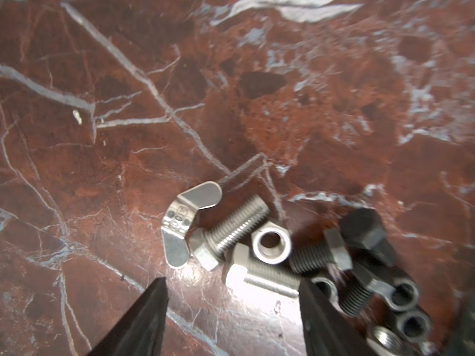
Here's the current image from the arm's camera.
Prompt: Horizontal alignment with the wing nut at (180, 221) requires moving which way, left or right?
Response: Left

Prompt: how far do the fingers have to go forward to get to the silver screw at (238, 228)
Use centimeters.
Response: 3.3 centimetres

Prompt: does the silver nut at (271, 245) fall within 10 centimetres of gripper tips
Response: Yes

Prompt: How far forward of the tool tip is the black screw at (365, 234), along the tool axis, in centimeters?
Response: 2.3 centimetres

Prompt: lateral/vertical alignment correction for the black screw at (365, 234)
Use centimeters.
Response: Right: 7.3 centimetres, then up: 1.2 centimetres

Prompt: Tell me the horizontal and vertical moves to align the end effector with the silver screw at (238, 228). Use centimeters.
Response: Right: 0.3 centimetres, then up: 0.7 centimetres

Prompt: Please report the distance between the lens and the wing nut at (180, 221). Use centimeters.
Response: 12.5 centimetres

